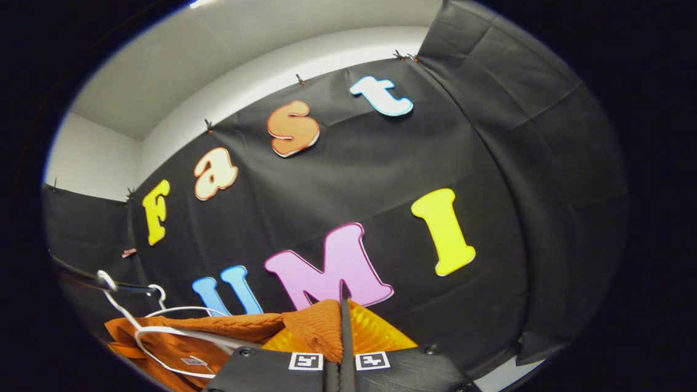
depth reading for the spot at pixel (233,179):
66 cm
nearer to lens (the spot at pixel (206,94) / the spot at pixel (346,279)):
the spot at pixel (346,279)
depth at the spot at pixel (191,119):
102 cm
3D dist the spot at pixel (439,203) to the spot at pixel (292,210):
46 cm
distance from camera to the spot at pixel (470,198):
55 cm
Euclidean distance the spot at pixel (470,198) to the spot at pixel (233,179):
84 cm
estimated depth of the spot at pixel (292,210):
60 cm
